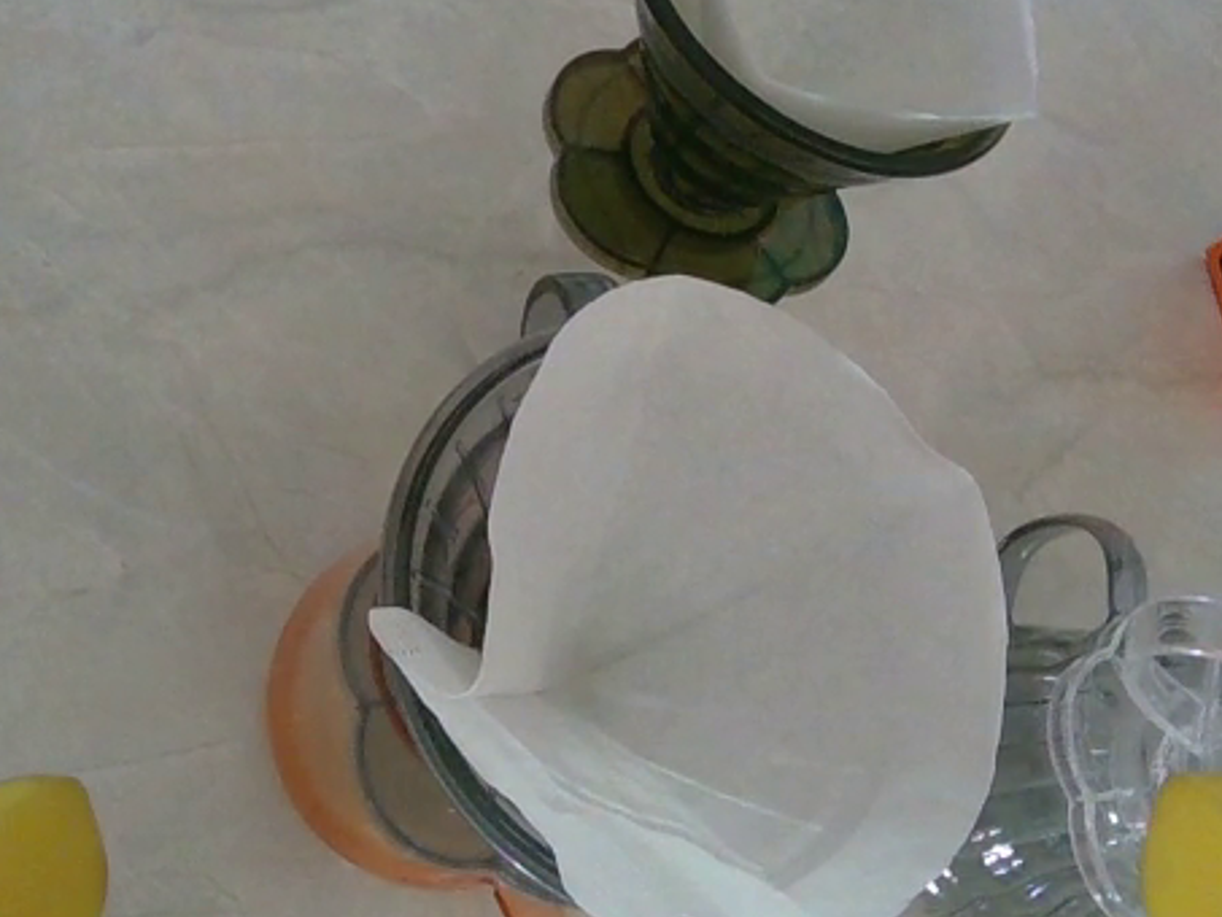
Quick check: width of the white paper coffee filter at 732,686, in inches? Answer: 3.6 in
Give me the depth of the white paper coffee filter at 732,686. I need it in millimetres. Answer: The white paper coffee filter at 732,686 sits about 208 mm away.
